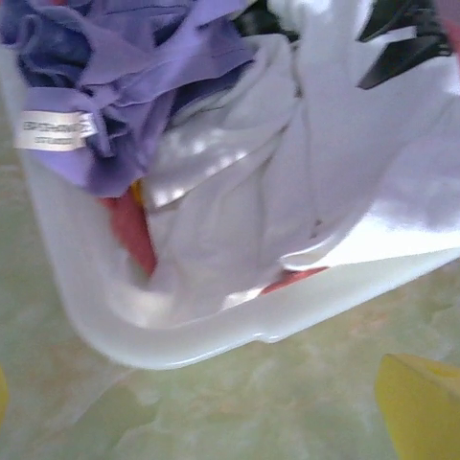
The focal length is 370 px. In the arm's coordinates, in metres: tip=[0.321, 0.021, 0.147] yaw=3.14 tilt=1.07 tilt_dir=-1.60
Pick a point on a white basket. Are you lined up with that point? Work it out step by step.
White basket: at (191, 350)
Where the gripper would land if lowered vertically: (182, 444)
Error right in the picture ~ 0.002 m
Error up in the picture ~ 0.018 m
Picture right, in the arm's axes = (cos(yaw), sin(yaw)) = (cos(3.14), sin(3.14)) = (-1.000, 0.002)
Picture up, in the arm's axes = (-sin(yaw), cos(yaw)) = (-0.002, -1.000)
Move = error right * picture right + error up * picture up = 0.002 * (-1.000, 0.002) + 0.018 * (-0.002, -1.000) = (-0.002, -0.018) m
New position = tip + move = (0.321, 0.021) + (-0.002, -0.018) = (0.319, 0.003) m
Distance to move = sqrt((-0.002)**2 + (-0.018)**2) = 0.018 m
Lined up (within 0.02 m)? 0.018 < 0.02, so yes
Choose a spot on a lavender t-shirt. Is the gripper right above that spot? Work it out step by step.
Lavender t-shirt: at (134, 57)
Where the gripper would land if lowered vertically: (182, 444)
Error right in the picture ~ -0.025 m
Error up in the picture ~ 0.163 m
Picture right, in the arm's axes = (cos(yaw), sin(yaw)) = (cos(3.14), sin(3.14)) = (-1.000, 0.002)
Picture up, in the arm's axes = (-sin(yaw), cos(yaw)) = (-0.002, -1.000)
Move = error right * picture right + error up * picture up = -0.025 * (-1.000, 0.002) + 0.163 * (-0.002, -1.000) = (0.025, -0.163) m
New position = tip + move = (0.321, 0.021) + (0.025, -0.163) = (0.346, -0.142) m
Distance to move = sqrt(0.025**2 + (-0.163)**2) = 0.165 m
Lined up (within 0.02 m)? 0.165 >= 0.02, so no
